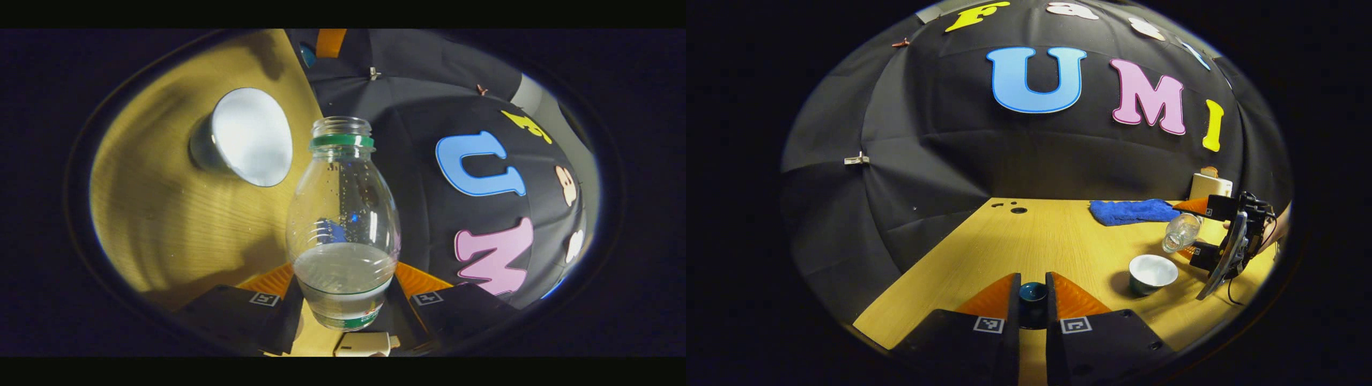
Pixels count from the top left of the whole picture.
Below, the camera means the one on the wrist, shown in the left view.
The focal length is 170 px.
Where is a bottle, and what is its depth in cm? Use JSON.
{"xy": [343, 214], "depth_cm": 7.4}
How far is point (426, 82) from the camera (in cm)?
36.5
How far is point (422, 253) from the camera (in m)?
0.419
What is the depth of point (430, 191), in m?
0.462
